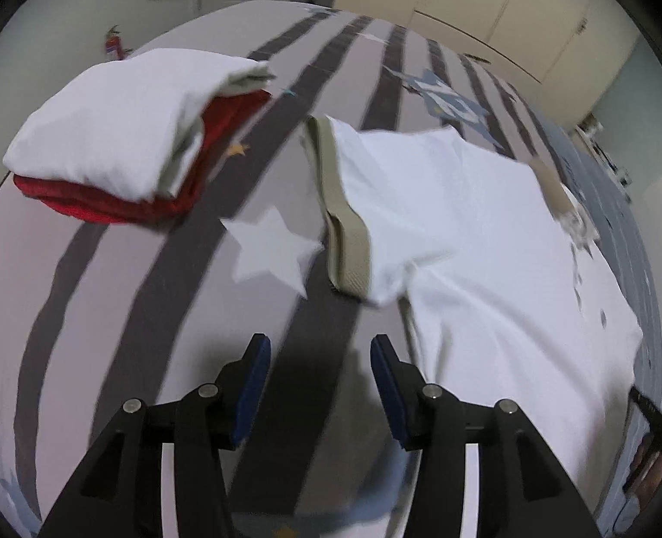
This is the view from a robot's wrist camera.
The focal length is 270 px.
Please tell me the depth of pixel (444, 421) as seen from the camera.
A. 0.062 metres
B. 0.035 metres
A.

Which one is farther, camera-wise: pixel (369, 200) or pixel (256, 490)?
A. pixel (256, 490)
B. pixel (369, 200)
B.

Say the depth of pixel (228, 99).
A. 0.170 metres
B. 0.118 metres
A.

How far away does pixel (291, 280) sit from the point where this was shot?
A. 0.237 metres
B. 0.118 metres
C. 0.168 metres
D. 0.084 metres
C.

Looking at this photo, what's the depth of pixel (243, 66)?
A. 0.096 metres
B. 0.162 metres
B.

